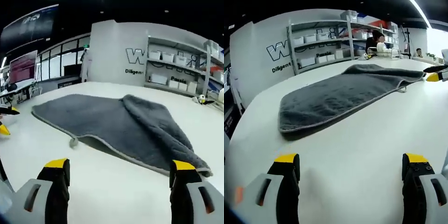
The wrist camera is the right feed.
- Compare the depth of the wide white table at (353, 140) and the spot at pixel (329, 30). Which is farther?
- the spot at pixel (329, 30)
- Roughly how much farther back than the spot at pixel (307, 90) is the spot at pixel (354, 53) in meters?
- 2.0 metres
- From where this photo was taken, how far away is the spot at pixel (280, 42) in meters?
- 1.8 metres
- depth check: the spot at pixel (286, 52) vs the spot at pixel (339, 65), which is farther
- the spot at pixel (286, 52)
